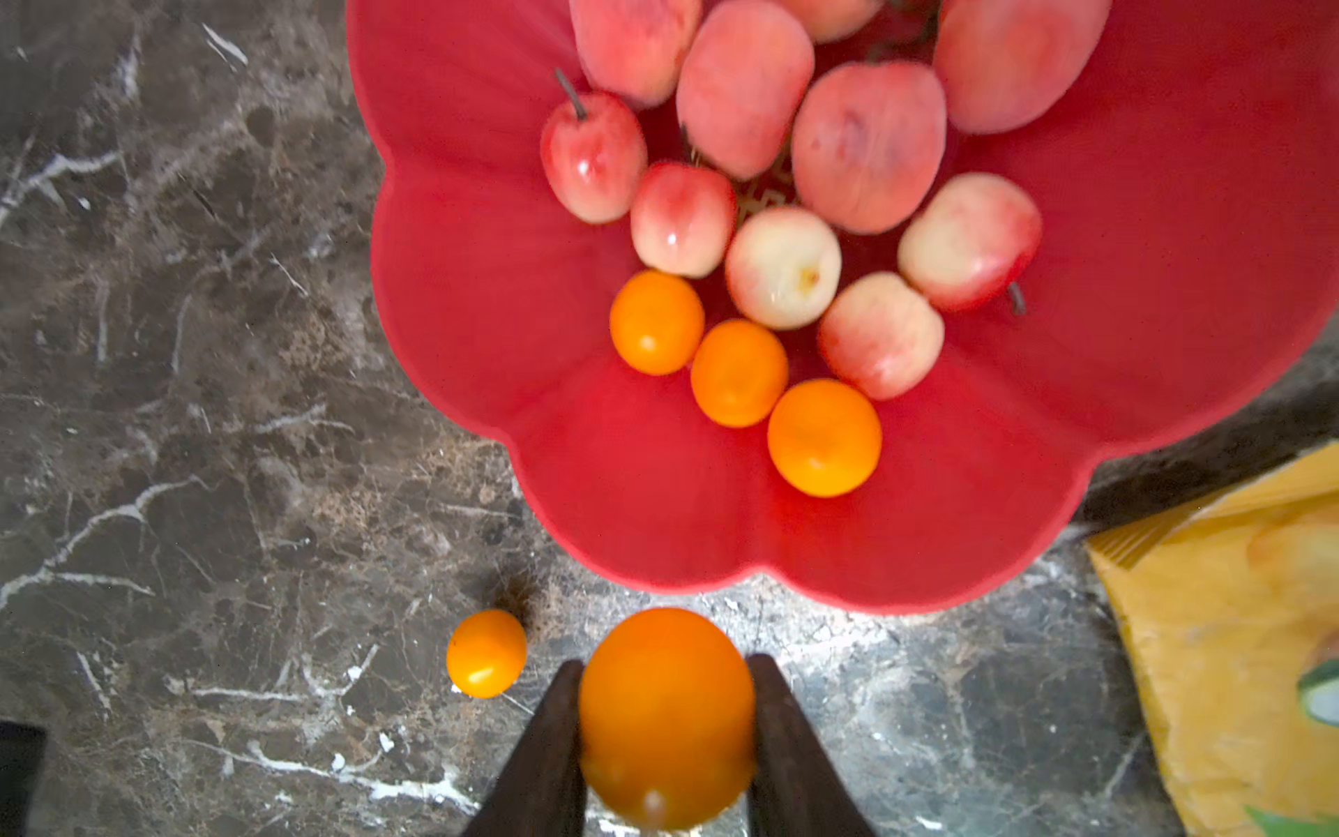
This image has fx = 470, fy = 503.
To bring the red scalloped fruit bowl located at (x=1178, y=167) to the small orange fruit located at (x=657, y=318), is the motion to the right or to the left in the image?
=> left
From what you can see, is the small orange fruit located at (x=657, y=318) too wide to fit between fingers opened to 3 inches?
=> no
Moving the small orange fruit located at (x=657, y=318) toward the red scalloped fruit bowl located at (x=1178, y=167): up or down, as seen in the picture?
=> up
